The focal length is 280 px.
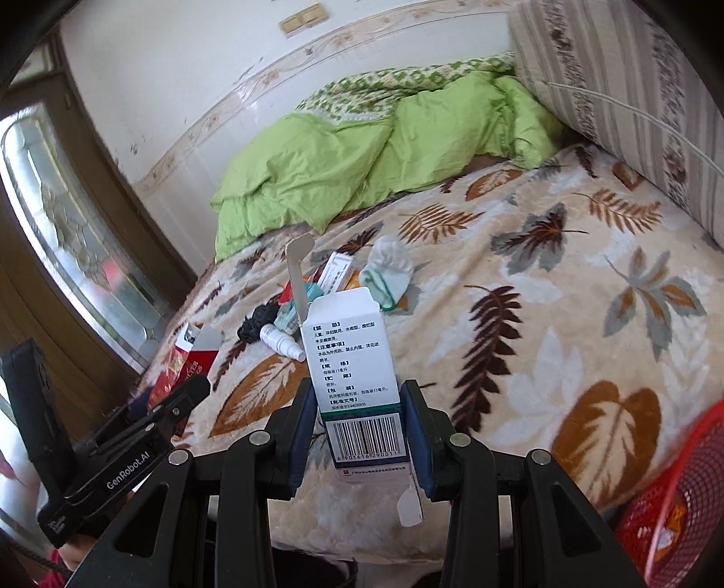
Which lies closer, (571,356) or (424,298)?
(571,356)

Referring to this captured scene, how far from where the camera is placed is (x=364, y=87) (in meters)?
0.649

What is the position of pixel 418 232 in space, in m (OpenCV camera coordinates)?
(0.106, -0.137, 0.457)

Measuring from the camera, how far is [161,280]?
3.337 feet

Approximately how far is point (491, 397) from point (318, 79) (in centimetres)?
104.5

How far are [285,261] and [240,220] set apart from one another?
30.5 cm

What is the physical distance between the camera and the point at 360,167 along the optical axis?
60.4 centimetres

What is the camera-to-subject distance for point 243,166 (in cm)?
70.8

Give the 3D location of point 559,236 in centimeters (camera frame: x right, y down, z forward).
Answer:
(27.0, -10.1, 29.0)

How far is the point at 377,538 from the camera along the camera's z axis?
16.8cm

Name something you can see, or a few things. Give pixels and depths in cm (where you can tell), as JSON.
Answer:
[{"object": "pale sock", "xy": [388, 267], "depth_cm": 36.0}, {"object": "red mesh basket", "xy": [674, 506]}]

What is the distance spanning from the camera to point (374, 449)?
0.353ft

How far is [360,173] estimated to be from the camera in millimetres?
612

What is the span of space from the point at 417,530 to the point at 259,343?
0.348 meters

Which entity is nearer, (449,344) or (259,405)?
(449,344)

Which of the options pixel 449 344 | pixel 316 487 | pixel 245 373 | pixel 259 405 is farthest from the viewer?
pixel 245 373

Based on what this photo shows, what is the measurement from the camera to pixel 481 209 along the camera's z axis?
16.54 inches

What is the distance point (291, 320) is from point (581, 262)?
0.369 m
